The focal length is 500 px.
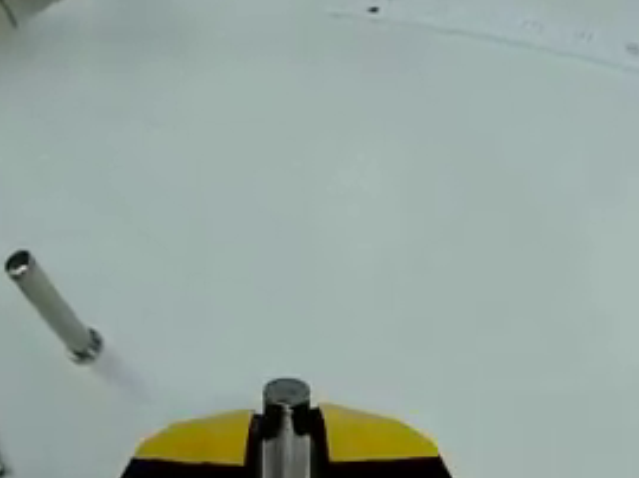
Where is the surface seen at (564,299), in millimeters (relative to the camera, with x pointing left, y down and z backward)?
(-101, 26, -188)

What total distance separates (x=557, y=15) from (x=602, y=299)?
0.295 metres

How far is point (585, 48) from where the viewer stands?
1.066 feet

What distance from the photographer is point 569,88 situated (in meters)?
0.290

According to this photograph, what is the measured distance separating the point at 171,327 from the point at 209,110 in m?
0.171

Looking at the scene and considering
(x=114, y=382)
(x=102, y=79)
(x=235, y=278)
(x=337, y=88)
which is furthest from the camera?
(x=102, y=79)

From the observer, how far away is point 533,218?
220 millimetres

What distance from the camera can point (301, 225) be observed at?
23.5cm

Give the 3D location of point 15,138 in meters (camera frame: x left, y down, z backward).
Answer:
(0.236, -0.075, -0.334)

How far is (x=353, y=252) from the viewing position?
220mm

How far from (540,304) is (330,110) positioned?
0.175 meters

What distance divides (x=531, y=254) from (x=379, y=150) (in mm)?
102

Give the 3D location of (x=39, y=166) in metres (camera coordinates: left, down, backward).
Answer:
(0.190, -0.047, -0.300)

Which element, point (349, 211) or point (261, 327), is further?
point (349, 211)

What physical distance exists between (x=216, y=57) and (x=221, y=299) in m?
0.238

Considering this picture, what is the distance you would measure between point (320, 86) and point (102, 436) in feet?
0.817

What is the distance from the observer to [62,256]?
238 millimetres

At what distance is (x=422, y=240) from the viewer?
0.220 metres

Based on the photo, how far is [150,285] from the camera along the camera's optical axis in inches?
8.66

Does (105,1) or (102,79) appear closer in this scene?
(102,79)

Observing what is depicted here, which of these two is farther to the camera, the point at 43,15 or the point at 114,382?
the point at 43,15

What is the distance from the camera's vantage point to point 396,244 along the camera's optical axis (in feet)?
0.722

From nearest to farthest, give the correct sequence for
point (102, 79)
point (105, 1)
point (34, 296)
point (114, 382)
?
point (34, 296) → point (114, 382) → point (102, 79) → point (105, 1)
